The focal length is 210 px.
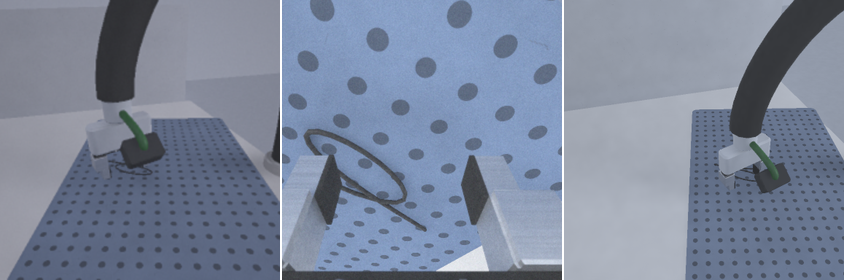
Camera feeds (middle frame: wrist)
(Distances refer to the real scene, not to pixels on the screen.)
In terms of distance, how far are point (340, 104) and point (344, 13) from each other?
4.4cm

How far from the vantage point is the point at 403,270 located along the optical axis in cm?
25.3

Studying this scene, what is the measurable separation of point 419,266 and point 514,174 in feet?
0.551

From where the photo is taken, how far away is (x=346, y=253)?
0.740 ft

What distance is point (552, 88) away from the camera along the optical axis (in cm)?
11.0

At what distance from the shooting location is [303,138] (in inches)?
4.90

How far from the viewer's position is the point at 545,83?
0.355 feet

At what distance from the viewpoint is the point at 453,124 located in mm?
121

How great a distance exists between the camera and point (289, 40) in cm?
8.9

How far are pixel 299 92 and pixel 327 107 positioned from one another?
0.051 feet

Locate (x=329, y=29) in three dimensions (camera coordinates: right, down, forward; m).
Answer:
(-0.040, -0.047, 0.088)

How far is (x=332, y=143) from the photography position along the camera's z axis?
0.127m

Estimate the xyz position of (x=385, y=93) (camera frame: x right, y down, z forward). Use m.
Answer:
(-0.019, -0.024, 0.108)

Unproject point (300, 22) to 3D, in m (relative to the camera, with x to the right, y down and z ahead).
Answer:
(-0.052, -0.049, 0.086)

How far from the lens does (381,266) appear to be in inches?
9.69
